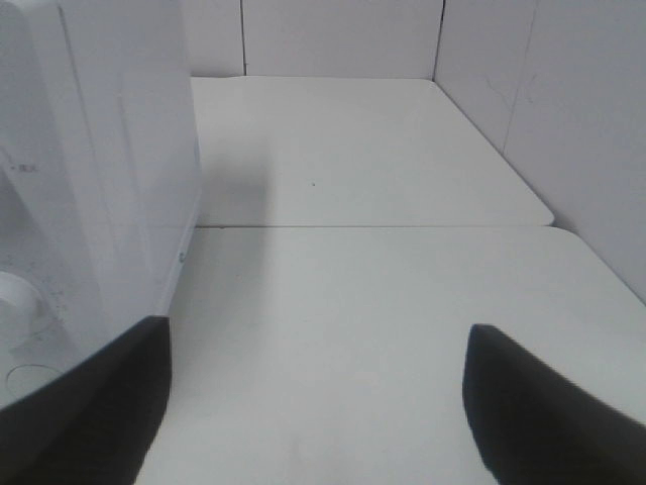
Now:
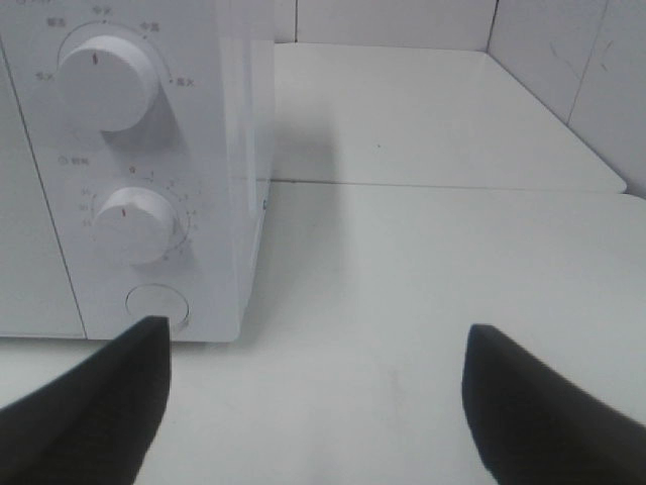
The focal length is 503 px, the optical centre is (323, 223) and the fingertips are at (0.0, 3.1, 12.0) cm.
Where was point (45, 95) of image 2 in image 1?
out of view
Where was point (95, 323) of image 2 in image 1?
out of view
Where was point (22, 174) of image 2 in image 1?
out of view
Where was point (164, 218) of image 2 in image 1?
[21, 303]
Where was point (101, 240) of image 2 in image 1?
out of view
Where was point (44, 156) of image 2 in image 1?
out of view
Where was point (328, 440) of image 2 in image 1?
out of view
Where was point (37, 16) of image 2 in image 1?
out of view
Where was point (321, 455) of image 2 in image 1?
out of view
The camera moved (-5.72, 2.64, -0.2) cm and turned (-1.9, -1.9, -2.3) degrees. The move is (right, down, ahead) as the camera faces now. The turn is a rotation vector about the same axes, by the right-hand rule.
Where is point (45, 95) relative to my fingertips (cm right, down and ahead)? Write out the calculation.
In image 1: out of view, so can't triangulate
Depth ~ 23.0 cm
Right of the camera ~ -12.5 cm
Down from the camera ~ -5.8 cm
Offset = (right, down, depth) - fingertips = (-12.5, -5.8, 23.0) - (0.0, 3.1, 12.0) = (-12.5, -8.9, 11.0) cm
Between the fingers? no
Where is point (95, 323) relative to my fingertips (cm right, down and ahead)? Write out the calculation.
In image 1: out of view, so can't triangulate
Depth ~ 30.5 cm
Right of the camera = (x - centre x) * depth / focal length = (95 - 323) * 30.5 / 503 = -13.8 cm
Down from the camera = (y - centre y) * depth / focal length = (323 - 223) * 30.5 / 503 = 6.1 cm
Offset = (right, down, depth) - fingertips = (-13.8, 6.1, 30.5) - (0.0, 3.1, 12.0) = (-13.8, 3.0, 18.5) cm
Between the fingers? no
